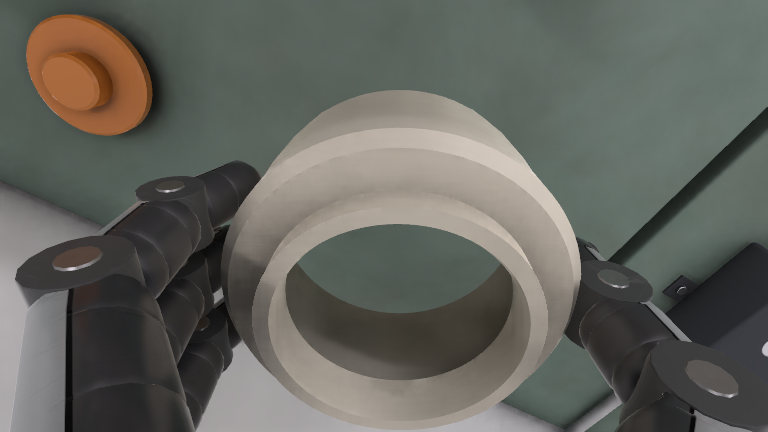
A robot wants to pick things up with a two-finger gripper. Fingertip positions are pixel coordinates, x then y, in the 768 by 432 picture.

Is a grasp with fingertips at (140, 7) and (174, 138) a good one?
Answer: No

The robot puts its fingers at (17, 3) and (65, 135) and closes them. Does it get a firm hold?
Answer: No

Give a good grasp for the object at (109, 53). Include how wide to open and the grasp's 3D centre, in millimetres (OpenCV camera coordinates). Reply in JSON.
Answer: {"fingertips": [[66, 6], [131, 135]], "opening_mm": 90, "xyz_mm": [-204, -101, 282]}

